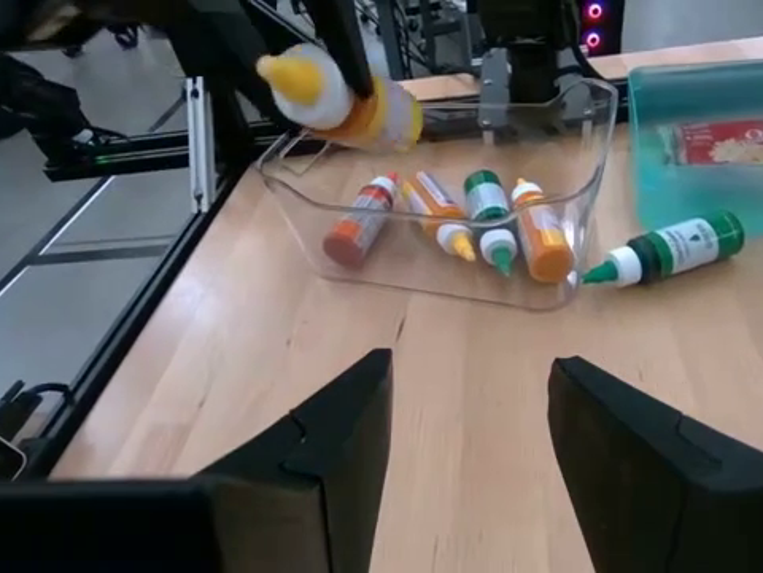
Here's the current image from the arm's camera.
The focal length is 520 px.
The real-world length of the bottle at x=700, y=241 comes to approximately 11.8 centimetres.
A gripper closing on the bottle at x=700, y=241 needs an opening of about 3.3 centimetres.
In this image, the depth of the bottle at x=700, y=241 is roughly 36.7 centimetres.
